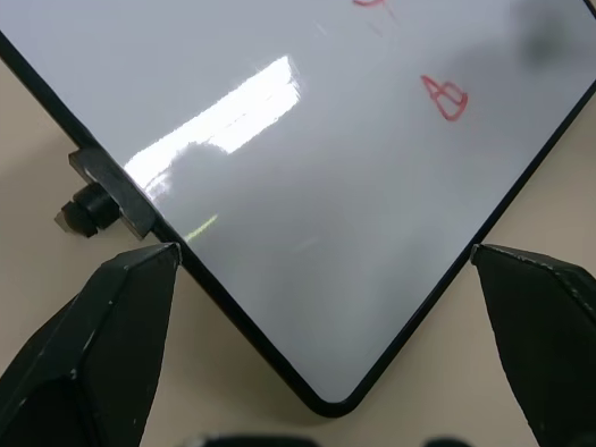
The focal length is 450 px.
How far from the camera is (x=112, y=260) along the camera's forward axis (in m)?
0.082

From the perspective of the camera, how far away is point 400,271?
0.157m

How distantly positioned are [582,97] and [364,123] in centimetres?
13.6

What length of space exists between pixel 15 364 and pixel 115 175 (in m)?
0.074

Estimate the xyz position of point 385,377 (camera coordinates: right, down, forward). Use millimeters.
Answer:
(29, 51, 148)

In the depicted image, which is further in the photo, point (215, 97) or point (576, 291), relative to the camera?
point (215, 97)

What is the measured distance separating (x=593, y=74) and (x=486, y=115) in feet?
0.290

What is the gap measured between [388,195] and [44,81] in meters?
0.114

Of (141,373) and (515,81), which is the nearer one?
(141,373)

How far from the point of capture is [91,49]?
0.418 ft

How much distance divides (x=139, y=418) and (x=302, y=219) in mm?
82

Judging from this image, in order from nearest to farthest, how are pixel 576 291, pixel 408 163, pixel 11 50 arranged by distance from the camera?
1. pixel 576 291
2. pixel 11 50
3. pixel 408 163

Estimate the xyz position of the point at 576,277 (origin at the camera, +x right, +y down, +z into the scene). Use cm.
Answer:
(4.7, 0.9, 7.5)

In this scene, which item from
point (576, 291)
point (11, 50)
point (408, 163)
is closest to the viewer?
point (576, 291)

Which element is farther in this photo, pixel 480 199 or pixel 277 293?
pixel 480 199

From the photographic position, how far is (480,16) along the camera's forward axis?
202 mm

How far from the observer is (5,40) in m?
0.118

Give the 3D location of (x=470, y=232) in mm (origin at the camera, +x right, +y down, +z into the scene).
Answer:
(67, 3, 176)

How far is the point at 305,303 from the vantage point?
5.48 inches

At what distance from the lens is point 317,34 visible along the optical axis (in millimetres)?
162

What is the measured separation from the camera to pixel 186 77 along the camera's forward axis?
0.455 ft

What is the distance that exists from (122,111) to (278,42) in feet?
0.196

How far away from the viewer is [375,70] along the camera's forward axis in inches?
6.69
